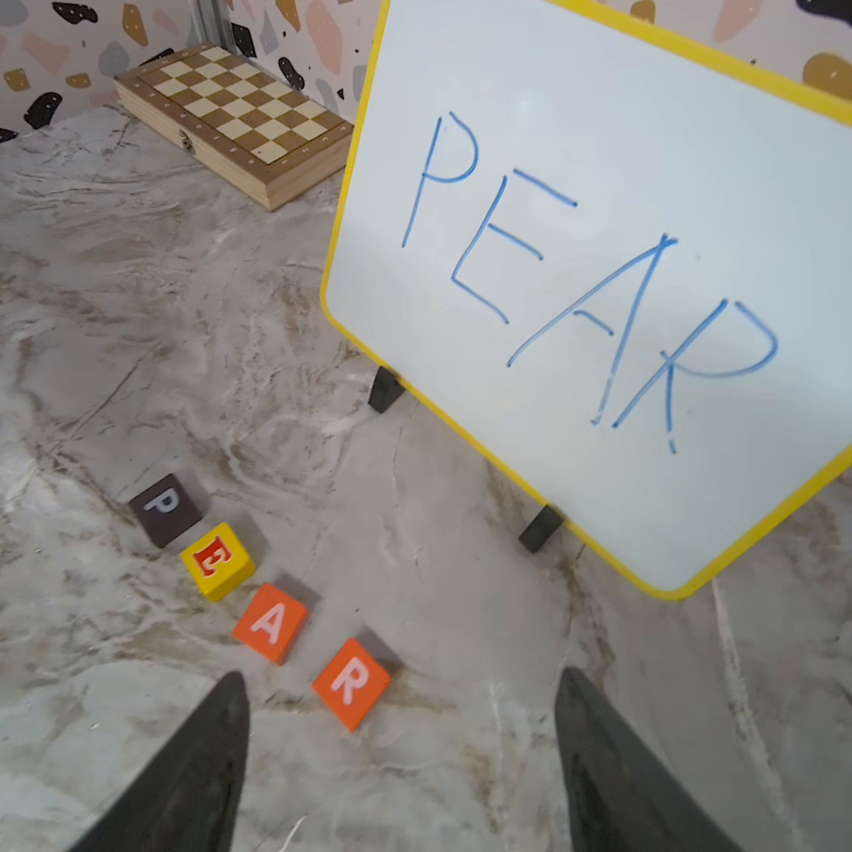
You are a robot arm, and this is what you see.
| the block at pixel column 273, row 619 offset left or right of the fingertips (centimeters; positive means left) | 7 |
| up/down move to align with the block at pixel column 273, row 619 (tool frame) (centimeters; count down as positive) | 12 |
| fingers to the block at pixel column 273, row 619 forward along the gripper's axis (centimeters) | 12 |
